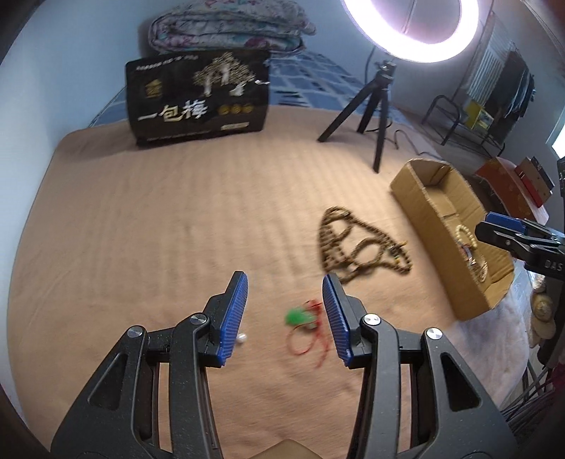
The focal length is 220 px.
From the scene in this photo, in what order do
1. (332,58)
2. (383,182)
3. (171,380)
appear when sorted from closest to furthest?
(171,380), (383,182), (332,58)

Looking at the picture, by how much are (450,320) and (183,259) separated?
0.353 m

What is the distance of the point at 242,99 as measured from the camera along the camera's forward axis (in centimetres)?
31.1

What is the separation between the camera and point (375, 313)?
0.212 meters

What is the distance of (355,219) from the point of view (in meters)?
0.281

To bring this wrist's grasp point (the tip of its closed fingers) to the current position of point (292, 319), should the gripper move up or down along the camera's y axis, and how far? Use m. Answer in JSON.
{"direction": "down", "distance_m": 0.059}

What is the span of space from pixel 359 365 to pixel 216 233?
0.207 m

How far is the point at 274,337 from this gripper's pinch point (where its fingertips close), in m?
0.091

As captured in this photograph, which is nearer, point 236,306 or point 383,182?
point 236,306

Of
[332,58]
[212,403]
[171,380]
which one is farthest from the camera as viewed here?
[332,58]

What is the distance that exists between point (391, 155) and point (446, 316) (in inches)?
13.37

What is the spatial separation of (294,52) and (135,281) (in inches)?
43.00

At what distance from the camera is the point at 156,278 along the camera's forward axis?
194 millimetres

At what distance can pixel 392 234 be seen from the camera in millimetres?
283

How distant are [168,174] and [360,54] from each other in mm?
1725

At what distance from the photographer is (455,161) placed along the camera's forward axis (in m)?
1.288

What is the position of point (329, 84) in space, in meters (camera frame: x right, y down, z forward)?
(0.172, -0.515, 0.679)

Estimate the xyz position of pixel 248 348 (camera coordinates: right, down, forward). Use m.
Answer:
(-0.032, 0.115, 0.174)

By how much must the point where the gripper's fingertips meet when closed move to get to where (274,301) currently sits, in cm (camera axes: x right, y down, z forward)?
(-0.9, 4.3, 7.5)

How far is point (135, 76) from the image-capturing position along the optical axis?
20.9cm

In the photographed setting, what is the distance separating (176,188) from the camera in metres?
0.264

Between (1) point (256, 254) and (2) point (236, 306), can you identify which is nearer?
(2) point (236, 306)

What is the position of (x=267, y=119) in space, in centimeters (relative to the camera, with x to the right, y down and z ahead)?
(-3.1, -20.7, 40.1)

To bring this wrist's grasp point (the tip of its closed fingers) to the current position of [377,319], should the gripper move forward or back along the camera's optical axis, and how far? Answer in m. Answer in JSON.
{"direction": "back", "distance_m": 0.057}

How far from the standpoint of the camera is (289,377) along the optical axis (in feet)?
0.536

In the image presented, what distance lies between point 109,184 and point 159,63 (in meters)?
0.196
